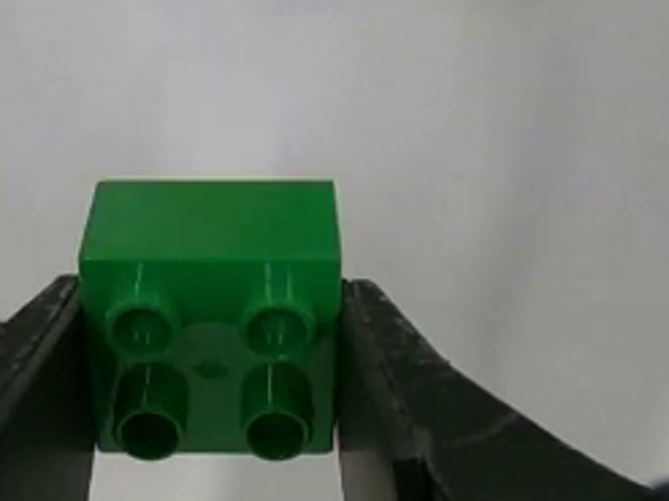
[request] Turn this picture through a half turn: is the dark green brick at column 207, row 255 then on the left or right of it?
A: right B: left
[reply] A
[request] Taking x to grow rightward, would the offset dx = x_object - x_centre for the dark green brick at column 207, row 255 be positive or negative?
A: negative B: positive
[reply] A
